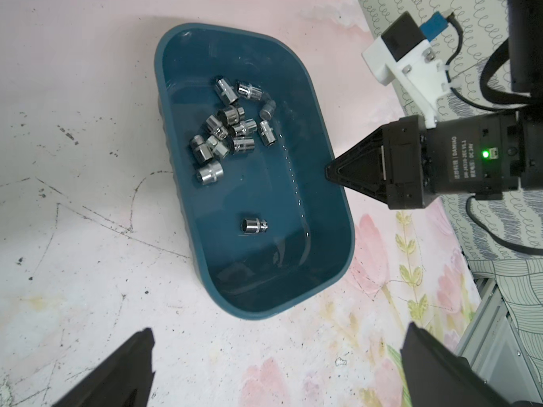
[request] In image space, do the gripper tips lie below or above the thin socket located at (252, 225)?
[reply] below
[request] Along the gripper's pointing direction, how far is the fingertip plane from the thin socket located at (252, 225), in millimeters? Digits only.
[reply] 178
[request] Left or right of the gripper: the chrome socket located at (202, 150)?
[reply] left
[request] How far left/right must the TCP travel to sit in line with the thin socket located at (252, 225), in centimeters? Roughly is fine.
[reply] 3 left
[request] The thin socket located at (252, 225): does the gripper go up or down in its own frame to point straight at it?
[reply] down
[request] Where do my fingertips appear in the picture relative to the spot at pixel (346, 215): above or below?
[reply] below
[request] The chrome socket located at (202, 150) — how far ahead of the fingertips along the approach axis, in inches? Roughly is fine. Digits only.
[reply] 8
